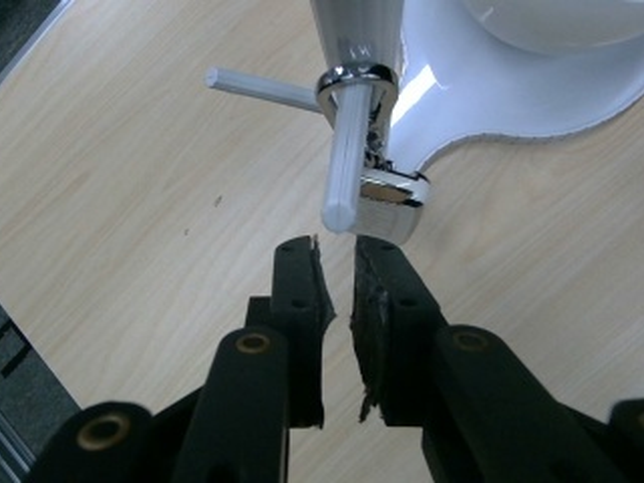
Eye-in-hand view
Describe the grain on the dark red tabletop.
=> The tabletop isn't dark red; it is a pale, light wood colour.
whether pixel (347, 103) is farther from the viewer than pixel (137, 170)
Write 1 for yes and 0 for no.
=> 0
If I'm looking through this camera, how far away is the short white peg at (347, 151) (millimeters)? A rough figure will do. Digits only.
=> 78
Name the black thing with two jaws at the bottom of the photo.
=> A gripper
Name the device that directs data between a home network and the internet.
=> A router
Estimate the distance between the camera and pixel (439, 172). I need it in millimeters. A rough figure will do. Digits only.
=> 299
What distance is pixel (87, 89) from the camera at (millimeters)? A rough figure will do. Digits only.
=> 334
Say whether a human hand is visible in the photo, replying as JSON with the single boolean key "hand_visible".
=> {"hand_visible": false}
